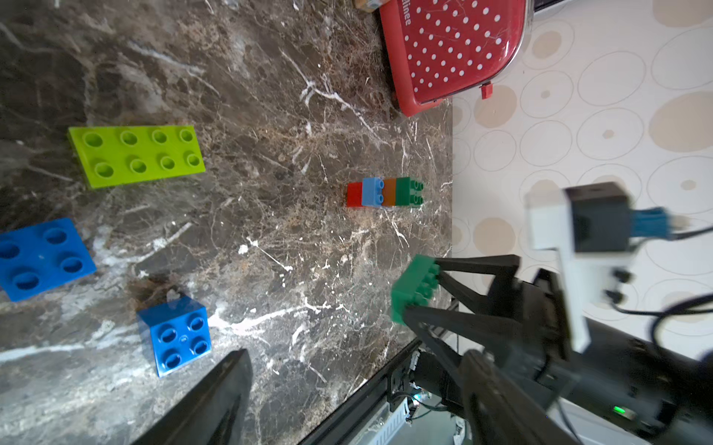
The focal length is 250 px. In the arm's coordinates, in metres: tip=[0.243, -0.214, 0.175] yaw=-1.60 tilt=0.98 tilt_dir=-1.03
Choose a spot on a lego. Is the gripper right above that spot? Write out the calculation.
Lego: at (136, 155)
Going straight down, the gripper lands at: (188, 290)
Error right in the image ≈ -0.036 m
Error up in the image ≈ 0.091 m
Image right, in the arm's axes = (cos(yaw), sin(yaw)) = (cos(-1.60), sin(-1.60)) = (-0.029, -1.000)
Image up, in the arm's axes = (-sin(yaw), cos(yaw)) = (1.000, -0.029)
Move = error right × image right + error up × image up = -0.036 × (-0.029, -1.000) + 0.091 × (1.000, -0.029) = (0.092, 0.033) m
Goal = tip + move = (0.243, -0.214) + (0.092, 0.033) = (0.335, -0.181) m
Distance to move = √(0.092² + 0.033²) = 0.098 m
Lined up (within 0.02 m)? 0.098 ≥ 0.02, so no
